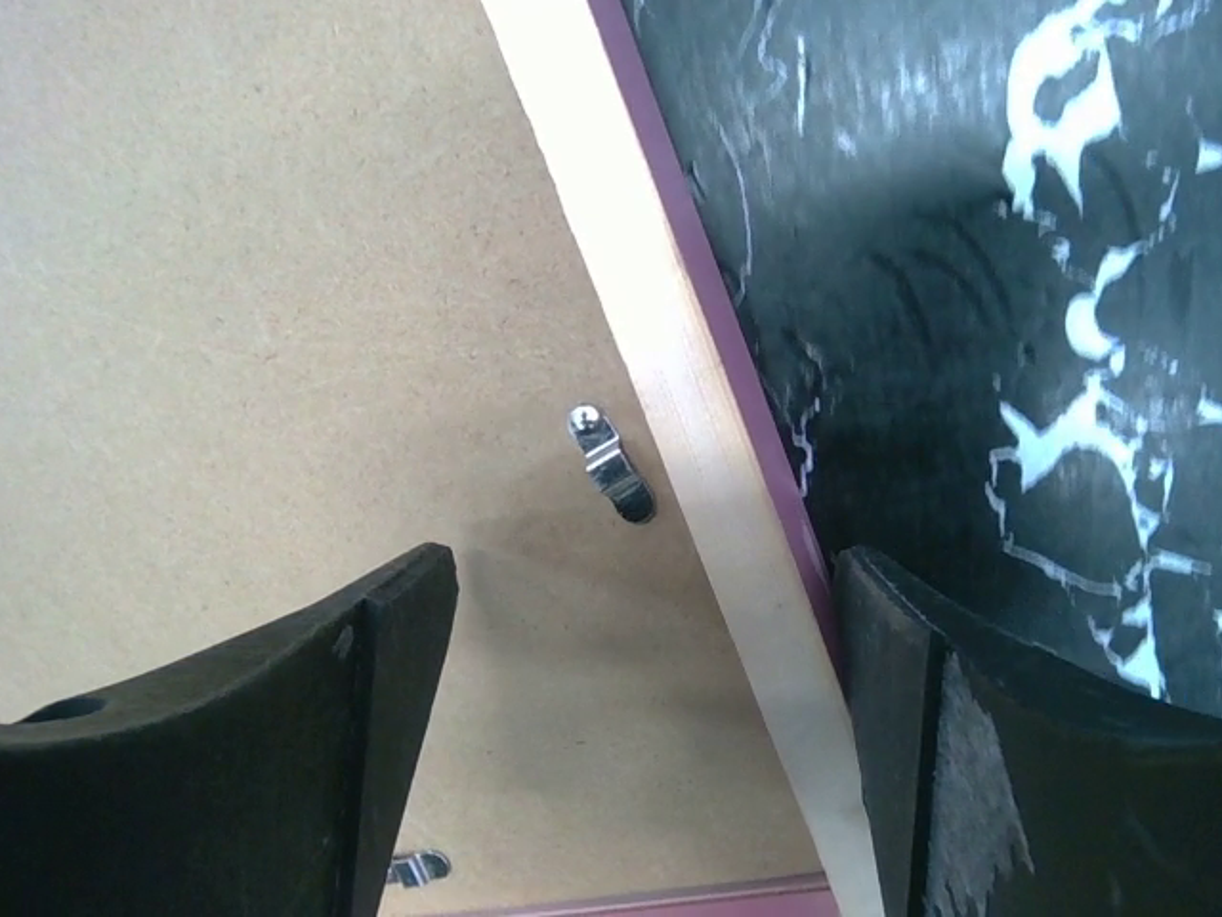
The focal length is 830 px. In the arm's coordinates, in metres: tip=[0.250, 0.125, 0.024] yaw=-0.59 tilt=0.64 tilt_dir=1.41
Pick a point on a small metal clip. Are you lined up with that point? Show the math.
Small metal clip: at (610, 467)
Where the gripper would land, going straight down: (656, 543)
Gap right in the image: about -0.008 m
Gap up in the image: about 0.015 m
Image right, in the arm's axes = (cos(yaw), sin(yaw)) = (cos(-0.59), sin(-0.59)) = (0.831, -0.556)
Image up, in the arm's axes = (-sin(yaw), cos(yaw)) = (0.556, 0.831)
Move = gap right * image right + gap up * image up = -0.008 * (0.831, -0.556) + 0.015 * (0.556, 0.831) = (0.002, 0.017) m
Goal = tip + move = (0.250, 0.125) + (0.002, 0.017) = (0.252, 0.142) m
Distance to move = sqrt(0.002^2 + 0.017^2) = 0.017 m
Lined up (within 0.02 m)? 0.017 < 0.02, so yes
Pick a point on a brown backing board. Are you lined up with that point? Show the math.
Brown backing board: at (243, 348)
Where the gripper would land, going straight down: (656, 543)
Gap right in the image: about -0.087 m
Gap up in the image: about 0.034 m
Image right, in the arm's axes = (cos(yaw), sin(yaw)) = (cos(-0.59), sin(-0.59)) = (0.831, -0.556)
Image up, in the arm's axes = (-sin(yaw), cos(yaw)) = (0.556, 0.831)
Move = gap right * image right + gap up * image up = -0.087 * (0.831, -0.556) + 0.034 * (0.556, 0.831) = (-0.053, 0.077) m
Goal = tip + move = (0.250, 0.125) + (-0.053, 0.077) = (0.197, 0.202) m
Distance to move = sqrt((-0.053)^2 + 0.077^2) = 0.093 m
Lined up (within 0.02 m)? 0.093 >= 0.02, so no
